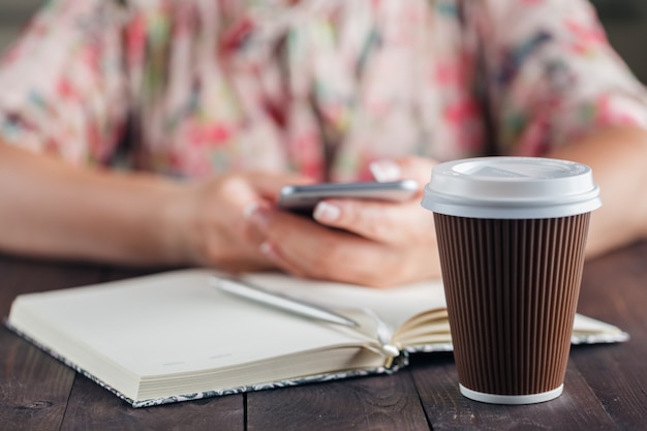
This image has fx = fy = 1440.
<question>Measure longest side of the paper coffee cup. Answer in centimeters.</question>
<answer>13.0 cm.</answer>
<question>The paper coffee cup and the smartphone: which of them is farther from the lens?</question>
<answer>The smartphone is further.</answer>
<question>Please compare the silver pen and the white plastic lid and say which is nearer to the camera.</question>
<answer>The white plastic lid is closest.</answer>
